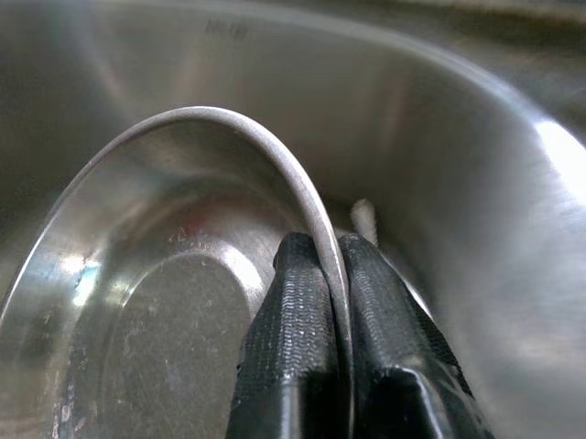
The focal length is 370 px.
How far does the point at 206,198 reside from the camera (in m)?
0.16

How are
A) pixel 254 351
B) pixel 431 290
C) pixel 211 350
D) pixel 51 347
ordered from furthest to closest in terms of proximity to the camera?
pixel 431 290 > pixel 51 347 > pixel 211 350 > pixel 254 351

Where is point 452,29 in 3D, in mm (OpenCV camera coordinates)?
(124, -144, 287)

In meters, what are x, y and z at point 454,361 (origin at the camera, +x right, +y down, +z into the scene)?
(0.027, 0.024, 0.061)

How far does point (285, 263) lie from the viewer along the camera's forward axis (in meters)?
0.08

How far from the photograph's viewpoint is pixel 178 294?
15.5 cm

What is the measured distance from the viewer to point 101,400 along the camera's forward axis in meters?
0.16

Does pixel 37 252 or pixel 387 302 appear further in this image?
pixel 37 252

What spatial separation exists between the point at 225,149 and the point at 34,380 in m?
0.14

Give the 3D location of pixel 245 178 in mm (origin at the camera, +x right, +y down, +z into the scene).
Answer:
(-18, -14, 141)

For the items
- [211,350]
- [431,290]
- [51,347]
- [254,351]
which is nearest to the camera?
[254,351]

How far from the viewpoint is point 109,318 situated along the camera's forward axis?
0.18 meters

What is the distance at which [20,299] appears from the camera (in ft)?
0.57

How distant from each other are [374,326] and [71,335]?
173 millimetres

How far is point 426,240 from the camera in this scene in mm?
312

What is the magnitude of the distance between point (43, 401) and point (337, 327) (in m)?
0.17

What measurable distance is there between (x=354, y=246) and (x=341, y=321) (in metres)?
0.02

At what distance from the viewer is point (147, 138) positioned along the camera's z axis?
15.1 centimetres

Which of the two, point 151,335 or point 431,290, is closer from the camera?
point 151,335

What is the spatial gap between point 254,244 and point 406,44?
0.710 feet

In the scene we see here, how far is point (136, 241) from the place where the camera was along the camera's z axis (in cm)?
18.1

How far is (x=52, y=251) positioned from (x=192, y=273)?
0.08 m

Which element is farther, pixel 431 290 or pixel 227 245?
pixel 431 290
